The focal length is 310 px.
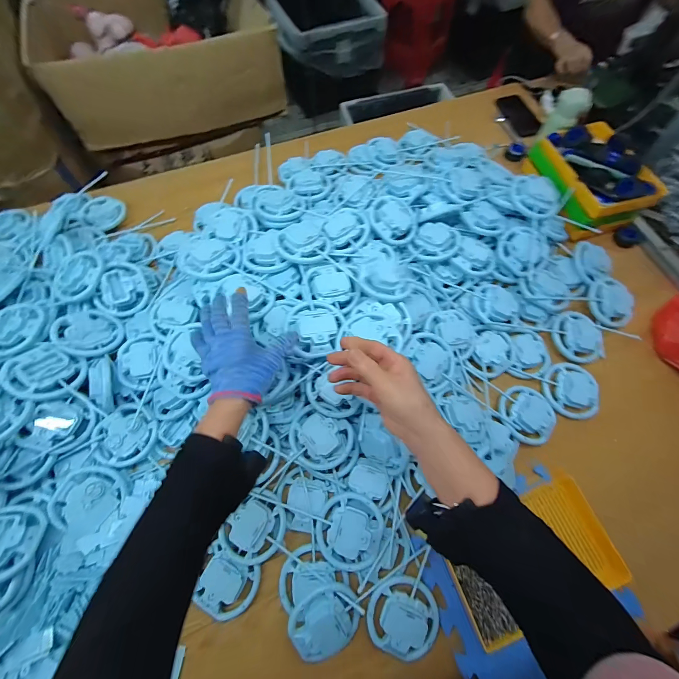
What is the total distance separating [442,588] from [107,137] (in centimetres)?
150.4

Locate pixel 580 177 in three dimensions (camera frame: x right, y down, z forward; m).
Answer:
(0.550, -0.369, 0.714)

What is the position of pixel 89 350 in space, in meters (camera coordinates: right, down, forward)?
(-0.452, 0.019, 0.564)

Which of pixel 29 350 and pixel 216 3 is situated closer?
pixel 29 350

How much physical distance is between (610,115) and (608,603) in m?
1.37

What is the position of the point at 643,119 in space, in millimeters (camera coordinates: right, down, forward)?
(853, -617, 876)

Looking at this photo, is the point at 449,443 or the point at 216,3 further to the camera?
the point at 216,3

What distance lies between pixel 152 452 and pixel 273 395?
0.841ft

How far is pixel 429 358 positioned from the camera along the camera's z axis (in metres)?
0.53

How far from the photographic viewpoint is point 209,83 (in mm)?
1028

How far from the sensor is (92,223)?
0.76 m

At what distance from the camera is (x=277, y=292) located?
559mm

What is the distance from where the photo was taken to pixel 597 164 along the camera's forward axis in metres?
0.69

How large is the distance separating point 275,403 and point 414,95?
5.488 feet

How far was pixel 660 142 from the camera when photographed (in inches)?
29.55

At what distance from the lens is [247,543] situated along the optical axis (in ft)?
1.57

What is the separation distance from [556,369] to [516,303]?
0.15 m

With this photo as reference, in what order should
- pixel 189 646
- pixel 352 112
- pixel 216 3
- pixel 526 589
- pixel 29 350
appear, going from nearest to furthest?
pixel 526 589 → pixel 189 646 → pixel 29 350 → pixel 216 3 → pixel 352 112

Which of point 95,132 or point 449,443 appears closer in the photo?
point 449,443

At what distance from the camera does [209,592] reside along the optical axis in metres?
0.47

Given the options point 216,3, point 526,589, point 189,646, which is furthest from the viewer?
point 216,3

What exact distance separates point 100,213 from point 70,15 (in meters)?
1.02

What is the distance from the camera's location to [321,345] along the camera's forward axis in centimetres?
49.4
